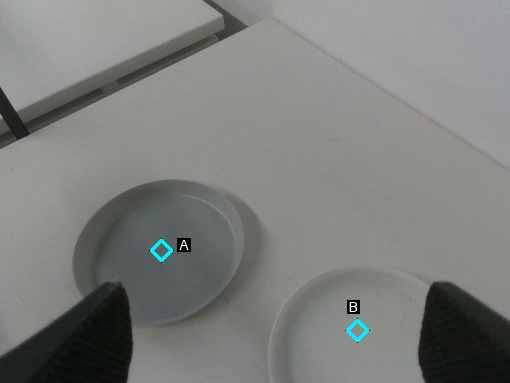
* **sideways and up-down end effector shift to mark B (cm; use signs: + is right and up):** [10, -21]
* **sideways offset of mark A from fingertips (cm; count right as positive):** -10
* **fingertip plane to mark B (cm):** 29
